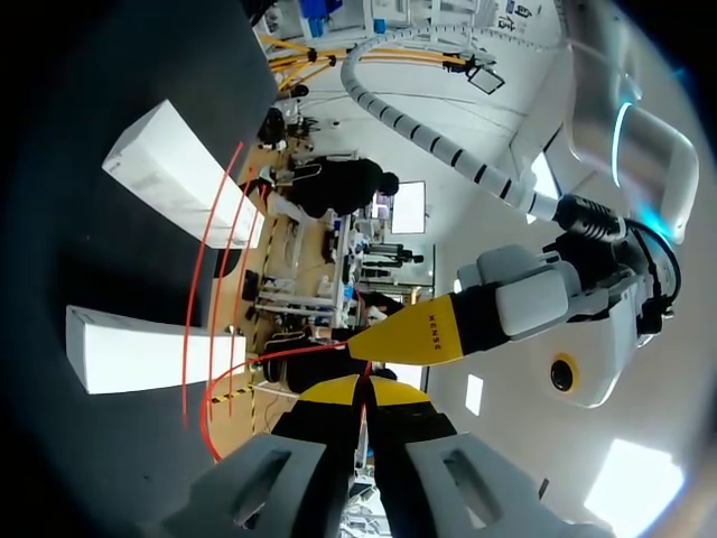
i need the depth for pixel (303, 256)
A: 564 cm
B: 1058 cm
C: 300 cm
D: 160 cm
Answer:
C: 300 cm
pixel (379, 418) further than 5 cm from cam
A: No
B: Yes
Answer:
B: Yes
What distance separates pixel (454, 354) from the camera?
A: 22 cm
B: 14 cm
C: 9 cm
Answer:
C: 9 cm
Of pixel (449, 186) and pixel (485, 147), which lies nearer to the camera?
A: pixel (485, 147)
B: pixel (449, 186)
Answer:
A: pixel (485, 147)
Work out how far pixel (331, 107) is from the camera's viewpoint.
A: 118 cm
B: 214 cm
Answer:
B: 214 cm
